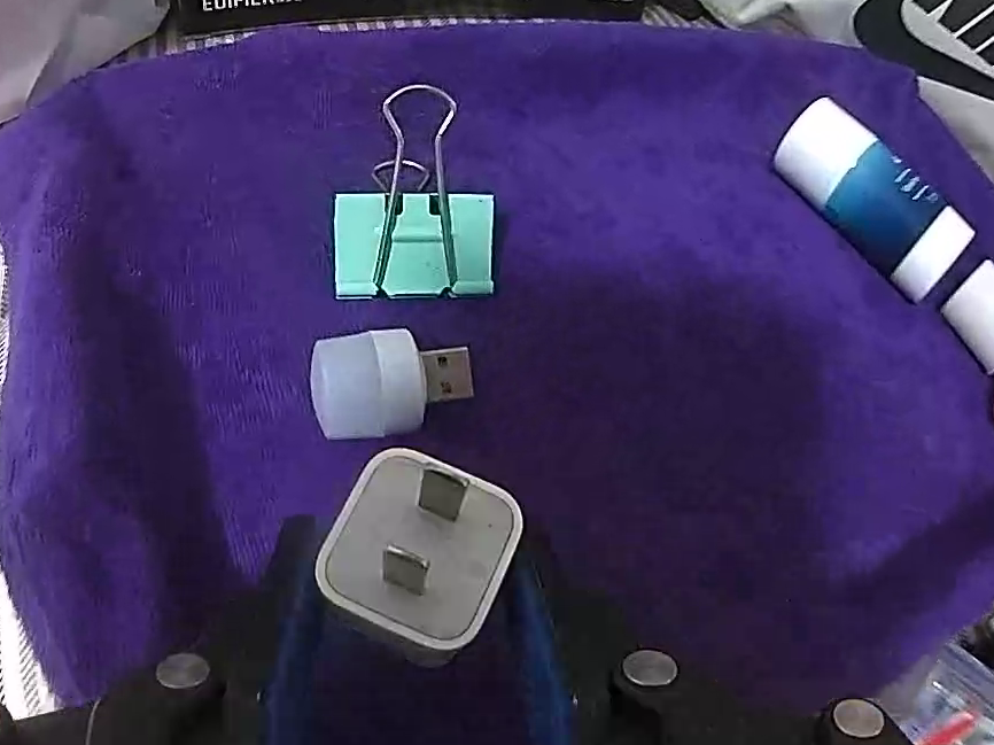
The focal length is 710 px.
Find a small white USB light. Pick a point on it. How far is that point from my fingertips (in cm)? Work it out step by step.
Where the fingertips would meet: at (412, 539), depth ≈ 13.1 cm
Small white USB light: at (380, 369), depth ≈ 14.7 cm
Forward = object depth - fingertip depth = 14.7 - 13.1 = 1.6 cm
Right of the fingertips ≈ -0.7 cm
Down from the fingertips ≈ -3.2 cm
Straight-line distance = sqrt(forward^2 + right^2 + down^2) = sqrt(1.6^2 + (-0.7)^2 + (-3.2)^2) = 3.6 cm
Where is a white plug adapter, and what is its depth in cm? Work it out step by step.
Location: (422, 552)
Edges: (377, 635), (460, 469)
Size in the image = sqrt((460 - 377)^2 + (635 - 469)^2) = 186 px
Real size ≈ 2.8 cm
Depth = focal length * real size / size in the image = 710 * 2.8 / 186 = 10.7 cm
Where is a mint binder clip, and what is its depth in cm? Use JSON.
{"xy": [414, 247], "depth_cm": 17.9}
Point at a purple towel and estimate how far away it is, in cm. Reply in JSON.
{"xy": [653, 386], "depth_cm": 17.7}
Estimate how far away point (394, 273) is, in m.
0.180
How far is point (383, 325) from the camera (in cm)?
17.9
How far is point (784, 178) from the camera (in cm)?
22.9
